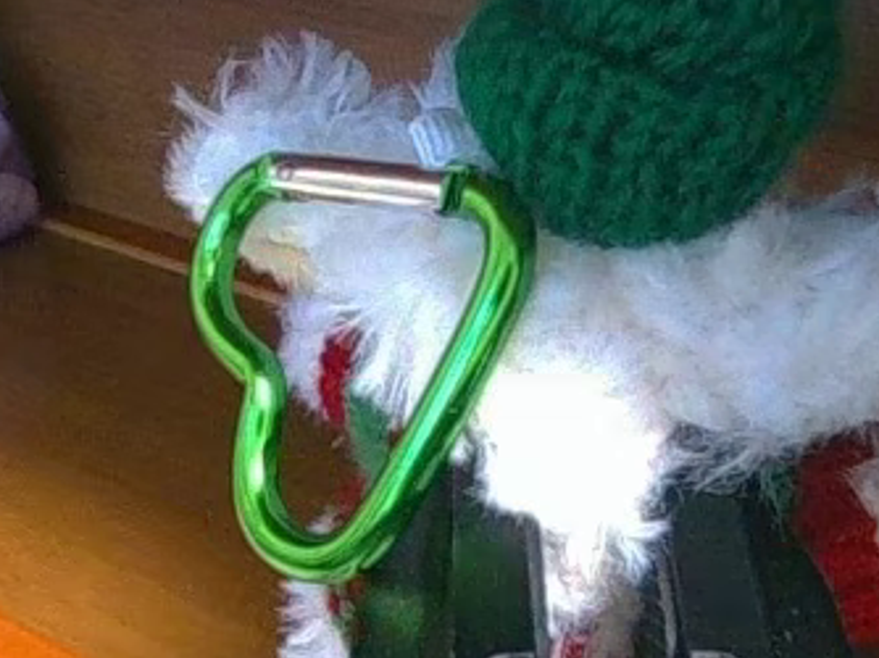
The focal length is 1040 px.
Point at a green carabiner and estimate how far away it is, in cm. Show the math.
Pixel: (319, 556)
Edge pixels: (338, 579), (369, 164)
Size in pixels = sqrt((369 - 338)^2 + (579 - 164)^2) = 416 px
True size ≈ 3.5 cm
Distance = focal length * true size / size in pixels = 1040 * 3.5 / 416 = 8.8 cm
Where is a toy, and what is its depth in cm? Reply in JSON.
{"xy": [722, 330], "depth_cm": 8.5}
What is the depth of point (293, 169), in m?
0.09
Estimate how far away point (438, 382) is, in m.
0.08
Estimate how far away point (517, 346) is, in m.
0.09
